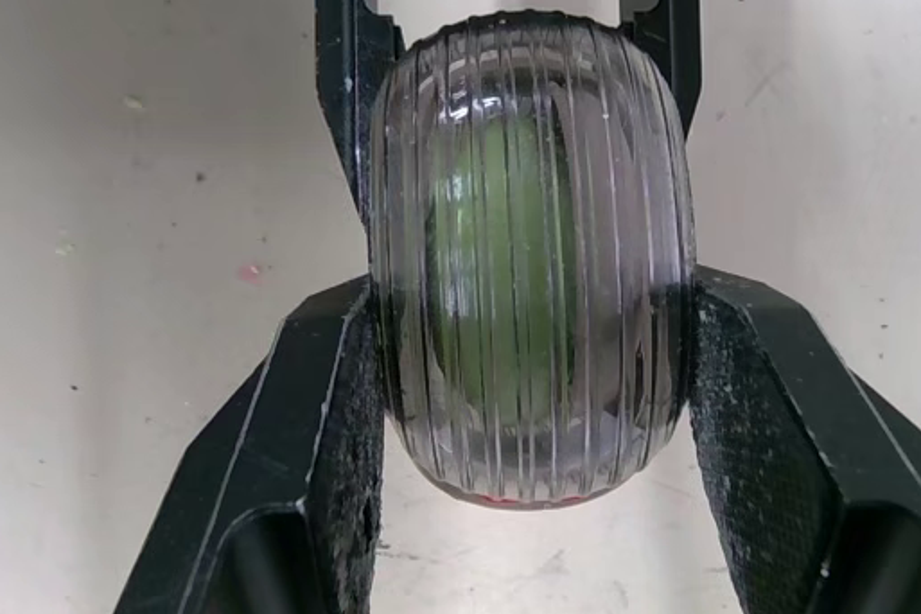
What does the green soap @ (501, 243) measure across, in millimetres? Roughly is fine.
=> 19
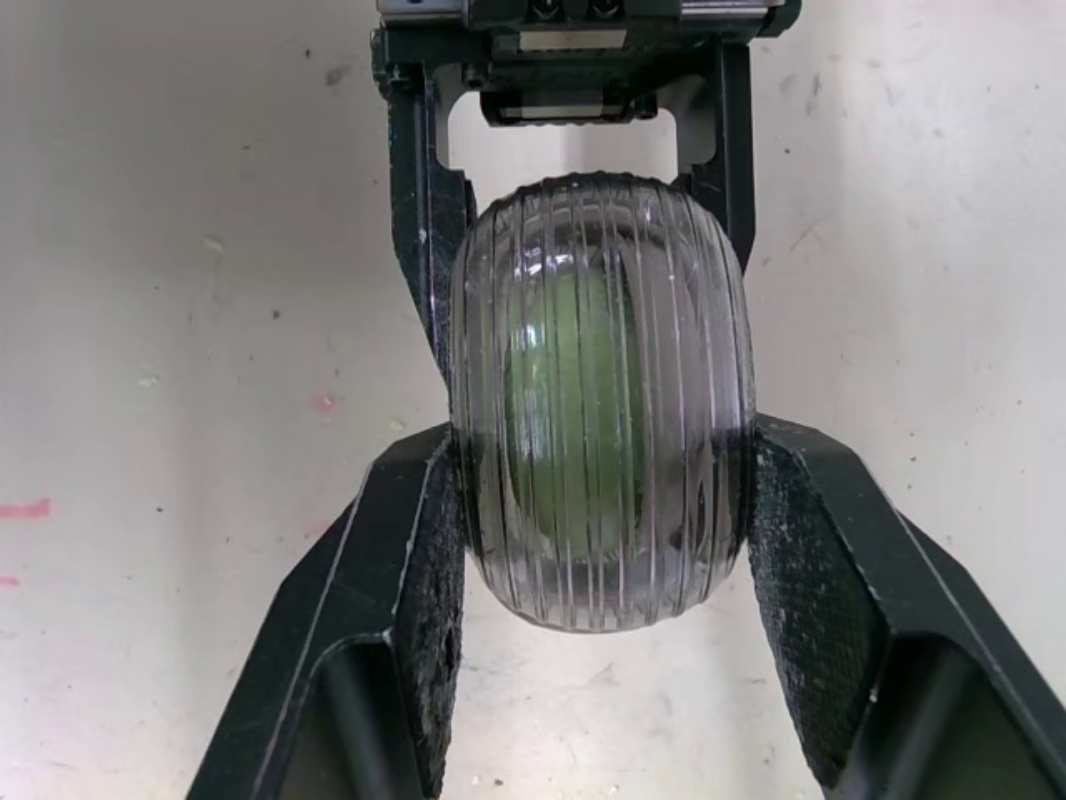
What does the green soap bar @ (575, 400) measure across, in millimetres? Roughly is fine.
=> 18
